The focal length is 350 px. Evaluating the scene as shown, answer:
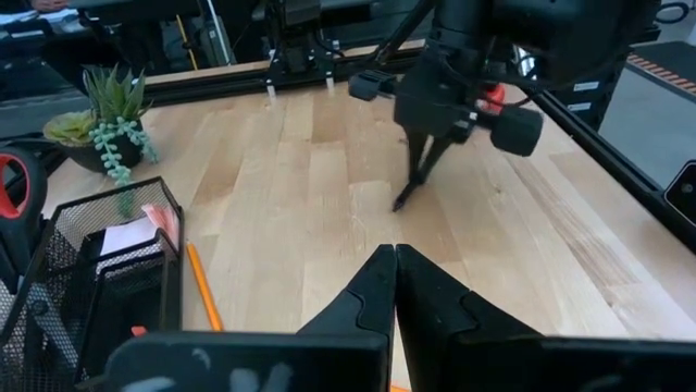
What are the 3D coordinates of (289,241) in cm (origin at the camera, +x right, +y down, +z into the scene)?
(-6.1, 4.1, 34.9)

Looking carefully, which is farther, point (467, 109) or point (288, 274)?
point (288, 274)

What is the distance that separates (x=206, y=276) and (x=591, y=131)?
46.5 centimetres

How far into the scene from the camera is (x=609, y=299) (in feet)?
0.869

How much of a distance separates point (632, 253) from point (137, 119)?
57.7cm

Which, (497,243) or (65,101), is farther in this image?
(65,101)

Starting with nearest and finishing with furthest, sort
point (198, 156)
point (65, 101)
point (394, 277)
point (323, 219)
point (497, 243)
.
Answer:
1. point (394, 277)
2. point (497, 243)
3. point (323, 219)
4. point (198, 156)
5. point (65, 101)

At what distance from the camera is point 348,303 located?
68mm

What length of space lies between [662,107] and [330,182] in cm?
235.5

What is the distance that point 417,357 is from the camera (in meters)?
0.077

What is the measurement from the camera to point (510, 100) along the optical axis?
0.519 metres

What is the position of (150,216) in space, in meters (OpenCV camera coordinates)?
(-0.206, 0.017, 0.360)

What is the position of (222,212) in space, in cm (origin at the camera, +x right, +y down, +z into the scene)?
(-14.4, 1.5, 39.3)

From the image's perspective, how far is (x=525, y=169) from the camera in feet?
1.298

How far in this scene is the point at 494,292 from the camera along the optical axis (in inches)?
11.05

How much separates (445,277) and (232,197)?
37.0 cm

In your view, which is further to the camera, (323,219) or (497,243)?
(323,219)

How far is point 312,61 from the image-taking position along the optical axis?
25.08 inches

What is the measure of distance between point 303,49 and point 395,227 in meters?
0.412

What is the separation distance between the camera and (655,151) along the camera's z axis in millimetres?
1647

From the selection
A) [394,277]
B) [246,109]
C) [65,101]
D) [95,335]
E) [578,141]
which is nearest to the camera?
[394,277]

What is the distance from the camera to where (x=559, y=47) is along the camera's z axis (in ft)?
0.792

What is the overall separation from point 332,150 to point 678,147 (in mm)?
1975
